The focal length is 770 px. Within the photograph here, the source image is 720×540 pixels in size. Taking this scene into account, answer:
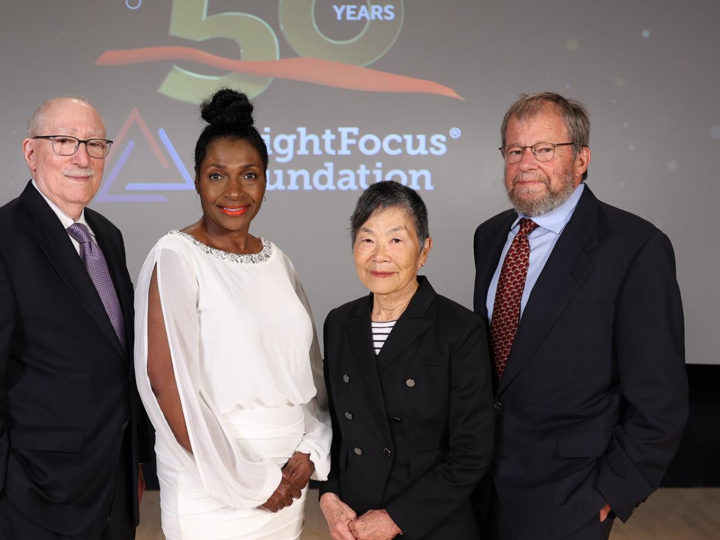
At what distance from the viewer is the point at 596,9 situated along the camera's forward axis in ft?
21.5

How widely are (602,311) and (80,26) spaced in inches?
218

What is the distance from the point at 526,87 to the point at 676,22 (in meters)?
1.36

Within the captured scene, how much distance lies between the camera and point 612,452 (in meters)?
1.90

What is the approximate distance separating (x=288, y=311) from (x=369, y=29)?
4.77m

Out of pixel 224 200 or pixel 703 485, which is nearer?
pixel 224 200

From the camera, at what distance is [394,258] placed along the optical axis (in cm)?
190

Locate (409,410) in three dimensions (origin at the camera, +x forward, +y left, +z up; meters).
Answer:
(1.93, -0.12, -0.35)

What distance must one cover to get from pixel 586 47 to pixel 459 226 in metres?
1.82

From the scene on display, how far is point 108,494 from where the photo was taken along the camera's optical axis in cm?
197

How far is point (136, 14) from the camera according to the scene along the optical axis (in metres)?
6.18

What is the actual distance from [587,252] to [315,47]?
4787mm

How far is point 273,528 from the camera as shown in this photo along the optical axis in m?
2.04

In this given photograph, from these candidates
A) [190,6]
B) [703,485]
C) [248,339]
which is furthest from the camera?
[190,6]

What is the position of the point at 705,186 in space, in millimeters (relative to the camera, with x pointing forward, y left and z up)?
(6811, -2914, 715)

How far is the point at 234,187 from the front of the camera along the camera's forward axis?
2020 millimetres

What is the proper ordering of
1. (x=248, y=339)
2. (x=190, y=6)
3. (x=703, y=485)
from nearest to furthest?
(x=248, y=339) < (x=703, y=485) < (x=190, y=6)

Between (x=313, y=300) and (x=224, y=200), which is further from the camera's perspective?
(x=313, y=300)

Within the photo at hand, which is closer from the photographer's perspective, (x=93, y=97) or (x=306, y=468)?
(x=306, y=468)

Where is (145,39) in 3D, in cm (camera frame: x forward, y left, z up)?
(619, 177, 190)

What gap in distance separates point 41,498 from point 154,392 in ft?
1.24

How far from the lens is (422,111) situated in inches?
255

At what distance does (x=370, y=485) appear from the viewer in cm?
195
